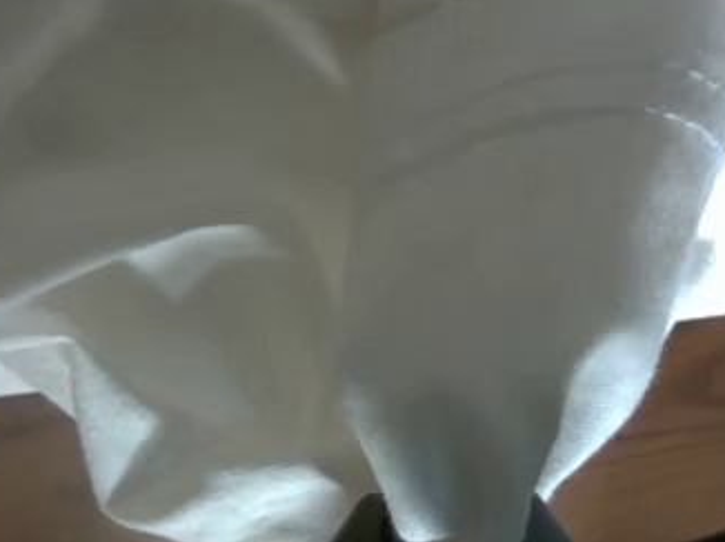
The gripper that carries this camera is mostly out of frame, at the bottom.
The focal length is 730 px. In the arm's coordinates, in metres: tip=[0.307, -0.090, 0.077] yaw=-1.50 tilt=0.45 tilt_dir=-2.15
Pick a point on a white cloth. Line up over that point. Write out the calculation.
White cloth: at (225, 163)
Where the gripper would land: (293, 186)
Offset right in the image ≈ -0.013 m
Offset up in the image ≈ 0.007 m
Image right, in the arm's axes = (cos(yaw), sin(yaw)) = (cos(-1.50), sin(-1.50)) = (0.071, -0.997)
Image up, in the arm's axes = (-sin(yaw), cos(yaw)) = (0.997, 0.071)
Move = offset right * image right + offset up * image up = -0.013 * (0.071, -0.997) + 0.007 * (0.997, 0.071) = (0.006, 0.013) m
New position = tip + move = (0.307, -0.090) + (0.006, 0.013) = (0.313, -0.077) m
Distance to move = sqrt(0.006^2 + 0.013^2) = 0.014 m
Lined up before the move (within 0.02 m)? 0.014 < 0.02, so yes
